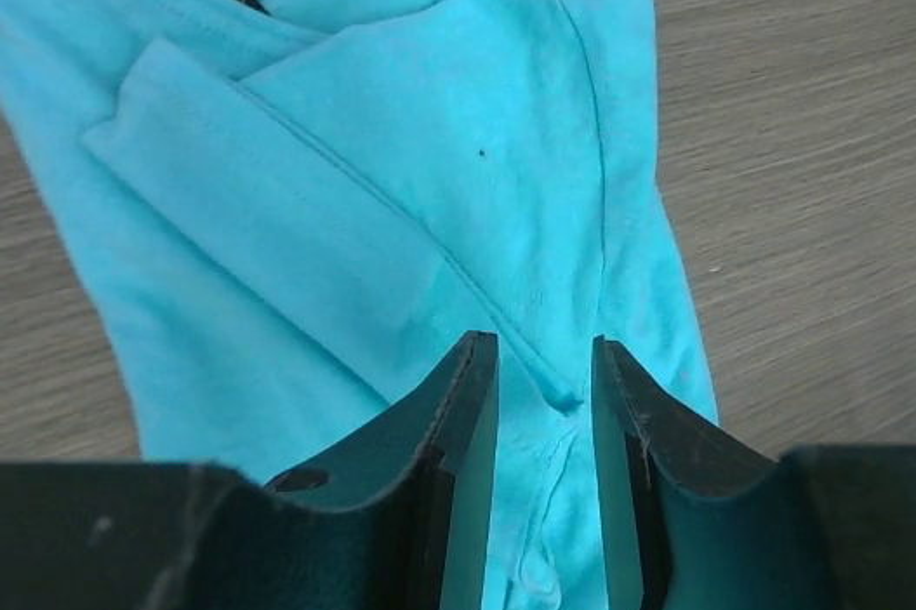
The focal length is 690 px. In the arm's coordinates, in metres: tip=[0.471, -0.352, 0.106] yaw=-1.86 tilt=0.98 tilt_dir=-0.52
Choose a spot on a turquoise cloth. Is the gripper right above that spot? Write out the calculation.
Turquoise cloth: pixel (322, 186)
Where the gripper would land: (465, 333)
Gap right in the image ≈ -0.046 m
Gap up in the image ≈ 0.044 m
Image right, in the arm's axes = (cos(yaw), sin(yaw)) = (cos(-1.86), sin(-1.86)) = (-0.285, -0.958)
Image up, in the arm's axes = (-sin(yaw), cos(yaw)) = (0.958, -0.285)
Move = gap right × image right + gap up × image up = -0.046 × (-0.285, -0.958) + 0.044 × (0.958, -0.285) = (0.055, 0.032) m
Target = tip + move = (0.471, -0.352) + (0.055, 0.032) = (0.526, -0.320) m
Length of the move = √(0.055² + 0.032²) = 0.064 m
Lined up (within 0.02 m)? 0.064 ≥ 0.02, so no
